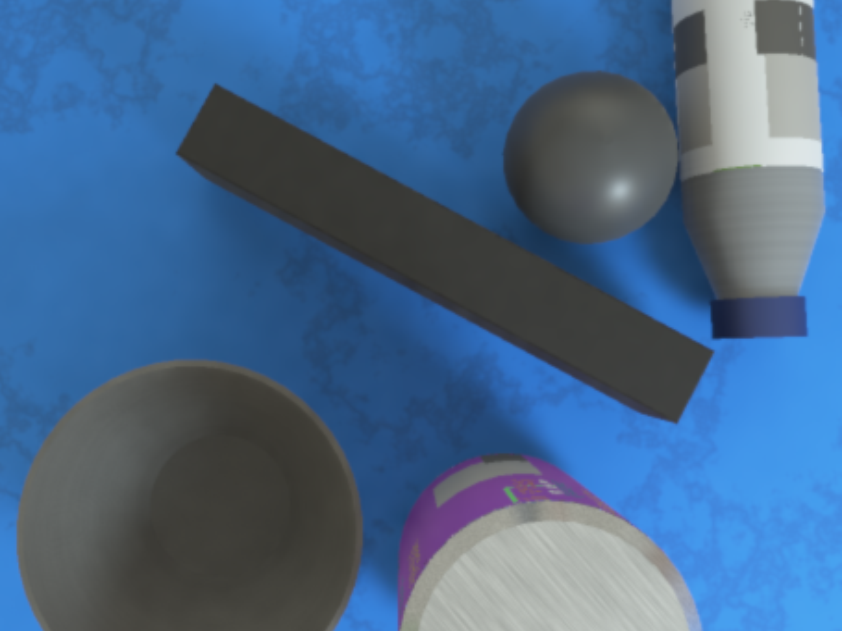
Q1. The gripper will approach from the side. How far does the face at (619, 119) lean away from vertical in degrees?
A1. ~74 deg

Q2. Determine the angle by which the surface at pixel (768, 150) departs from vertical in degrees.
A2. ~85 deg

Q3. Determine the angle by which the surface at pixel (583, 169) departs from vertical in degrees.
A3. ~67 deg

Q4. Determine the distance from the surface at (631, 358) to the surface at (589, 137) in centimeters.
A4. ~6.9 centimeters

